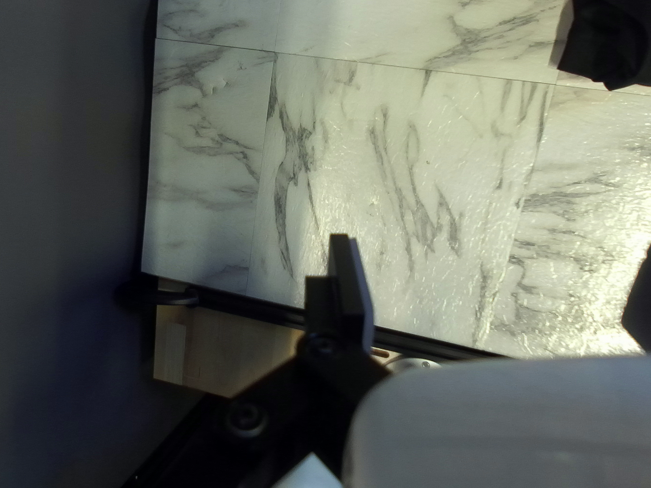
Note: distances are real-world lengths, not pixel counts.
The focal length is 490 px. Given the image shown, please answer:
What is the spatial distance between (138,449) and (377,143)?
2.080 ft

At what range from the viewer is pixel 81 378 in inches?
24.59

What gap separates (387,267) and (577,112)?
0.848 feet

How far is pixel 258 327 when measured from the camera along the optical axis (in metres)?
0.658

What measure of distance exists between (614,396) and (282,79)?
0.560 m

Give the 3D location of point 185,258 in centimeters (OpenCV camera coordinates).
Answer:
(-19.2, 2.0, 65.5)

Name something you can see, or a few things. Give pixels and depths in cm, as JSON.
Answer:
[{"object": "t-shirt", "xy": [630, 40], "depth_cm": 46.9}]

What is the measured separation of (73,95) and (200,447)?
20.96 inches

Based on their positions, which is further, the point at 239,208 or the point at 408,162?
the point at 239,208

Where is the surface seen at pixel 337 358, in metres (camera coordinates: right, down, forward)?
(0.002, 0.023, 0.099)

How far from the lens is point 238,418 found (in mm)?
89

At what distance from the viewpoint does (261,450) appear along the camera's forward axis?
0.286 feet

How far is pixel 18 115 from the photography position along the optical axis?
0.455 metres

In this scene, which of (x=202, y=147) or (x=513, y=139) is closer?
(x=513, y=139)

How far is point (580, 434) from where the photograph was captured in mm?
67

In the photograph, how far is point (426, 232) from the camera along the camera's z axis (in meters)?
0.588

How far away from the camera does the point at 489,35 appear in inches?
20.92
